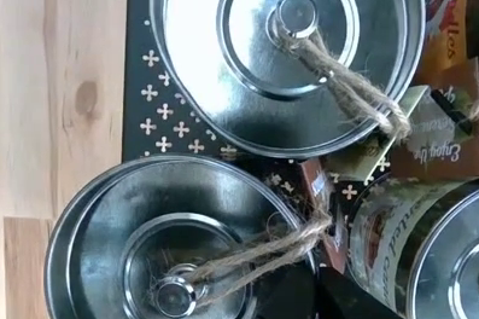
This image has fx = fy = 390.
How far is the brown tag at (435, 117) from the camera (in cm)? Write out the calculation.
True span ≈ 3.7 cm
Endpoints: (432, 73), (440, 179)
Apparent span = √((440 − 432)² + (179 − 73)²) = 106 px
Distance from the camera = focal length × true span / apparent span = 390 × 3.7 / 106 = 13.6 cm
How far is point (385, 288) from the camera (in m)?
0.14
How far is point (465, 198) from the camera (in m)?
0.12
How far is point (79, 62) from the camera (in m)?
0.31
